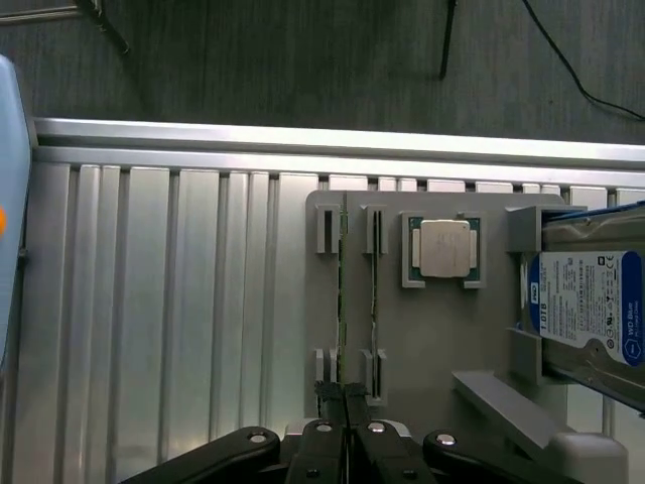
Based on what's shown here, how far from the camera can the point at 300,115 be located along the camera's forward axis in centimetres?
115.7

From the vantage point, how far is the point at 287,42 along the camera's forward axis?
1166mm

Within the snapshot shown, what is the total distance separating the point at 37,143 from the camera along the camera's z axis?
0.301 m

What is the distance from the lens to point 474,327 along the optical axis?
311 millimetres

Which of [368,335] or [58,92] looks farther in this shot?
[58,92]

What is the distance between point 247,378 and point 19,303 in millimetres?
190

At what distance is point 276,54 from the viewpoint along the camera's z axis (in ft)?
3.814

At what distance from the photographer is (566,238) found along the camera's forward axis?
25.2 centimetres

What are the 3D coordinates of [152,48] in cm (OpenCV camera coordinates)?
(-49.4, -57.8, 114.9)

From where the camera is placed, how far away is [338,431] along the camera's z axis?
105mm

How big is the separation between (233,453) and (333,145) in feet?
0.866

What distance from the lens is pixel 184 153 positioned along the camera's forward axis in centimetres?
31.6

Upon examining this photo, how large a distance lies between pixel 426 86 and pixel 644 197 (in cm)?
96.1

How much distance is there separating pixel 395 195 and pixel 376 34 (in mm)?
1057

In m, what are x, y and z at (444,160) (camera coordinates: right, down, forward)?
(0.103, -0.072, 0.331)

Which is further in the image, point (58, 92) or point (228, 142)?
point (58, 92)

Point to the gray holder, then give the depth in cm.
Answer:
(433, 342), 30.9 cm

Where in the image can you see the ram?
(343, 291)
